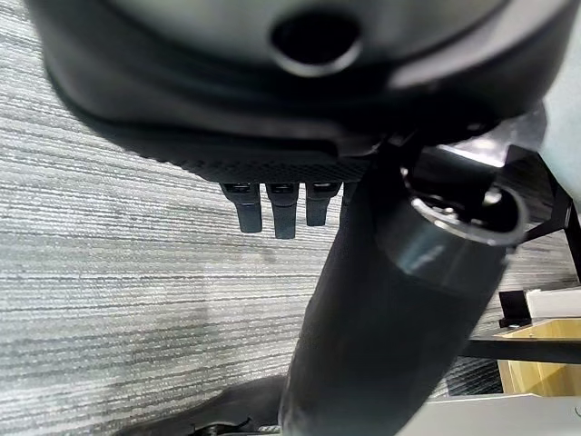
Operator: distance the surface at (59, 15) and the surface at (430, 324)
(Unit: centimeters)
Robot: approximately 8 cm
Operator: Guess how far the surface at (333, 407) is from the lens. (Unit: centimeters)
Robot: approximately 8 cm
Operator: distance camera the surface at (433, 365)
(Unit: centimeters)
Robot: approximately 6 cm
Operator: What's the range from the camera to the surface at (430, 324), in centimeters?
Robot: approximately 6 cm
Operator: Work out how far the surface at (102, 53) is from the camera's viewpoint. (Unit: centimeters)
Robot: approximately 4 cm
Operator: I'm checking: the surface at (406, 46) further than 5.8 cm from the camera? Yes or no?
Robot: no
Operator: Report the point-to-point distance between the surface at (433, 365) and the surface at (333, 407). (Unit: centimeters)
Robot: approximately 3 cm
